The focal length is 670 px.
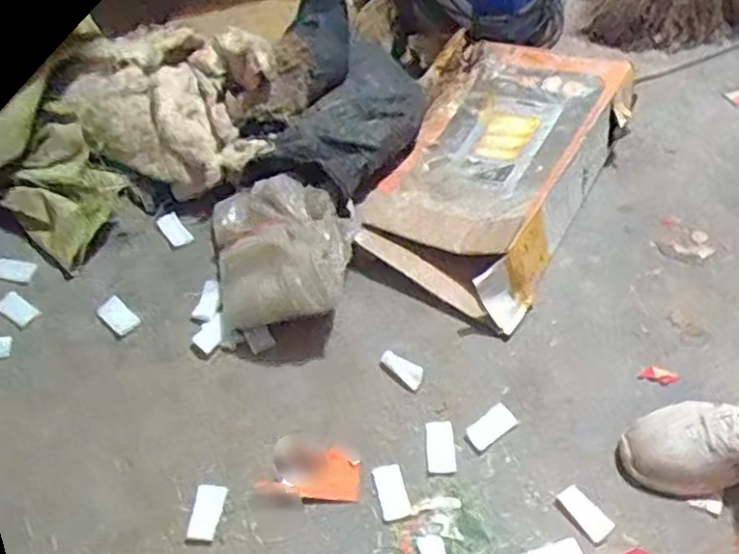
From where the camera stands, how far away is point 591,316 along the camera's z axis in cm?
102.1

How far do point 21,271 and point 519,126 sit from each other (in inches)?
34.31

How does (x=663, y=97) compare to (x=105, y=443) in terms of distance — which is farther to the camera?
(x=663, y=97)

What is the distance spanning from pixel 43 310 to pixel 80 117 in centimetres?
31.4

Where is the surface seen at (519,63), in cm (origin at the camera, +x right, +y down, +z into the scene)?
(27.6, -39.4, 123.2)

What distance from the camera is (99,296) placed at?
40.88 inches

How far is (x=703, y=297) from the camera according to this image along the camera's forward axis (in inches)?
40.48

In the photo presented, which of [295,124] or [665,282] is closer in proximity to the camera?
[665,282]

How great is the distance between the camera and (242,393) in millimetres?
946

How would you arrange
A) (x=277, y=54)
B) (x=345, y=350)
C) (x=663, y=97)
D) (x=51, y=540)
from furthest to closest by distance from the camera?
(x=663, y=97), (x=277, y=54), (x=345, y=350), (x=51, y=540)

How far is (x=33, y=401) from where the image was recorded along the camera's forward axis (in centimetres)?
89.7

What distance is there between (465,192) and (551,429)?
0.42m

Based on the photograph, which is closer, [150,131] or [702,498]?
[702,498]

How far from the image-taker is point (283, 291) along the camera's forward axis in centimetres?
93.5

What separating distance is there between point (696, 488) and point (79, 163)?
993 millimetres

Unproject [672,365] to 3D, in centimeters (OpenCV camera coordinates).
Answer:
(43.8, 12.8, 96.5)

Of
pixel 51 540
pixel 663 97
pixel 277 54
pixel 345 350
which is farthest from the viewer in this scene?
pixel 663 97

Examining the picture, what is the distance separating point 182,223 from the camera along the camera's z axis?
1114 millimetres

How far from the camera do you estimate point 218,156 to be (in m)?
1.10

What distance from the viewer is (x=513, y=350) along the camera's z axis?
39.01 inches

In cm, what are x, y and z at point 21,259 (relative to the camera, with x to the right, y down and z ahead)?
(-54.7, -2.8, 105.4)

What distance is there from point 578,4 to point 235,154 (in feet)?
2.96

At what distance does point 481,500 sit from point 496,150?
0.61 meters
